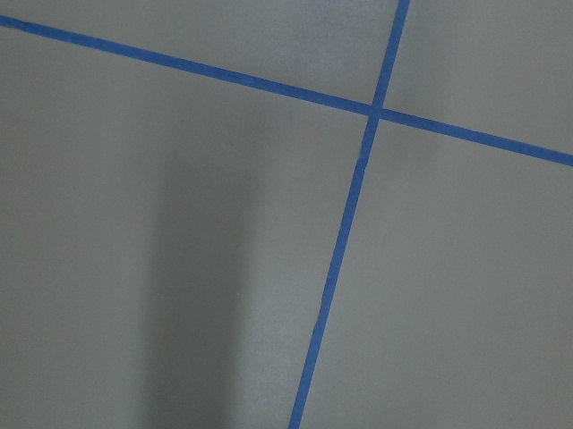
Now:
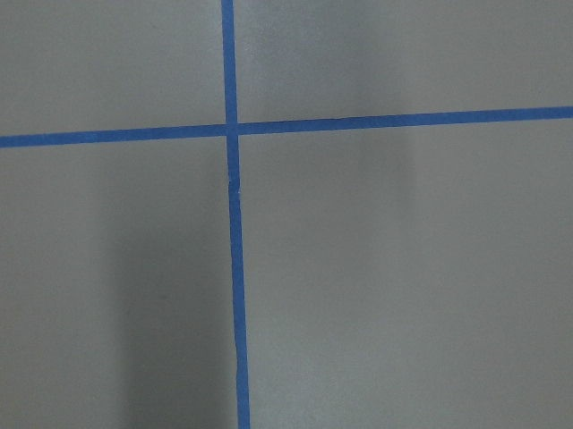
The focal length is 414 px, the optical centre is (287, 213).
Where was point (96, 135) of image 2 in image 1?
[252, 80]
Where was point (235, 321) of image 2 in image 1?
[326, 280]
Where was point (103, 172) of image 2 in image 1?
[249, 116]
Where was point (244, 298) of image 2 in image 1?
[341, 263]
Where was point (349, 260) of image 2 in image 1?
[441, 258]
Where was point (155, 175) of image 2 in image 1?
[294, 132]
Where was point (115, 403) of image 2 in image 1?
[203, 318]
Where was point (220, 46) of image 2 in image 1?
[387, 32]
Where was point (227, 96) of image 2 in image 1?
[380, 81]
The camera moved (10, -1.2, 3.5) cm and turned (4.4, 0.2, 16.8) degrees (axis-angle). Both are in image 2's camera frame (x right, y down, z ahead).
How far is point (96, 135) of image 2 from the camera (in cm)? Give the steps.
Match in image 1: (252, 80)
Lens distortion: small
Without the rotation = (252, 80) rotated by (-4.4, -0.2, -16.8) degrees = (220, 129)
Disparity in x = 220 - 96 = 124 px
Pixels from centre = 220 - 287 = -67 px
Depth = (focal length * move right - pixels from centre * move ahead) / disparity = (414 * 10 - (-67) * 3.5) / 124 = (4140 - (-234.5)) / 124 = 4374.5 / 124 = 35.3 cm
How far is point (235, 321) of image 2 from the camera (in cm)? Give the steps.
Match in image 1: (326, 280)
Lens distortion: small
Without the rotation = (326, 280) rotated by (-4.4, -0.2, -16.8) degrees = (348, 298)
Disparity in x = 348 - 235 = 113 px
Pixels from centre = 348 - 287 = 61 px
Depth = (focal length * move right - pixels from centre * move ahead) / disparity = (414 * 10 - 61 * 3.5) / 113 = (4140 - 213.5) / 113 = 3926.5 / 113 = 34.7 cm
